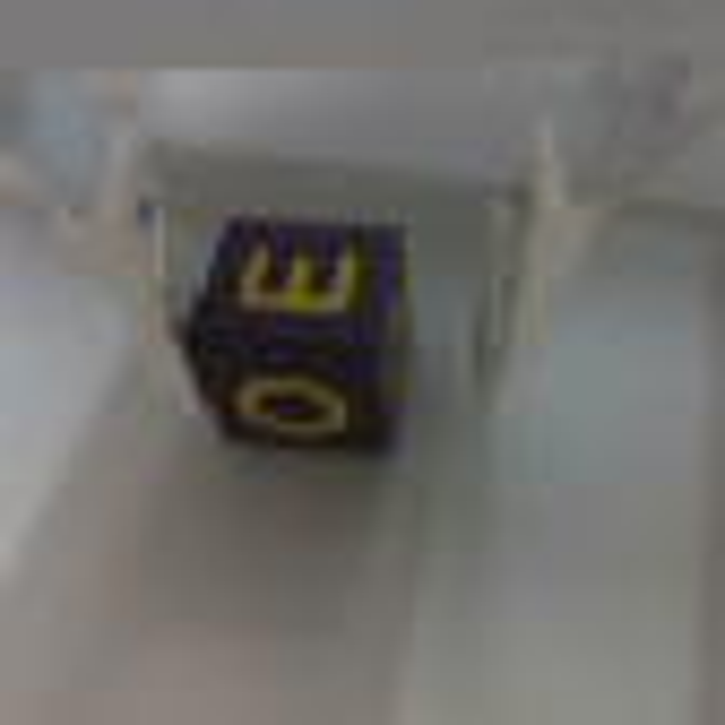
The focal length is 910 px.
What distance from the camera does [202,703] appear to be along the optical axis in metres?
0.16

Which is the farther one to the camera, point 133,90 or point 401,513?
point 133,90

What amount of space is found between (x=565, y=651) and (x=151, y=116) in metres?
0.18

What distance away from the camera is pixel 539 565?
0.546 feet

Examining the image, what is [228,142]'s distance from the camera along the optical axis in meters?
0.24

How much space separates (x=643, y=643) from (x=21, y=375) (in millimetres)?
139

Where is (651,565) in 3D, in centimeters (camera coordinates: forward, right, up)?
(16.5, 5.1, -3.6)

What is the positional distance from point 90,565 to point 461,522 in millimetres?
71

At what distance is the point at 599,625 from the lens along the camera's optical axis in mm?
159

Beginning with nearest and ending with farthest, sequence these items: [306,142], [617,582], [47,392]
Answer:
[617,582] → [47,392] → [306,142]

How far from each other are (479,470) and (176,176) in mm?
116

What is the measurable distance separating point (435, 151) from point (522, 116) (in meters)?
0.03

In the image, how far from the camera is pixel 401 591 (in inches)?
6.51

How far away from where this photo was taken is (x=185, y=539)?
0.574 feet

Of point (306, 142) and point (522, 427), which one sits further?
point (306, 142)

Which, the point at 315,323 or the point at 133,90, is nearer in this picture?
the point at 315,323

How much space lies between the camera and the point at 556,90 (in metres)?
0.25

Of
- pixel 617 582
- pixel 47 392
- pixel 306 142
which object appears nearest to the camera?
pixel 617 582

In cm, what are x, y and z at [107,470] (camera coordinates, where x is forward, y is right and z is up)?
(18.5, -5.4, -2.2)

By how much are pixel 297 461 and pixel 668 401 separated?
0.08 m

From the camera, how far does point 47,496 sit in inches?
7.19

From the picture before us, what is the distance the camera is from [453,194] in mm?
226

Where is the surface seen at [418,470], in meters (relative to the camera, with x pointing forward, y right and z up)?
(0.180, 0.009, -0.021)
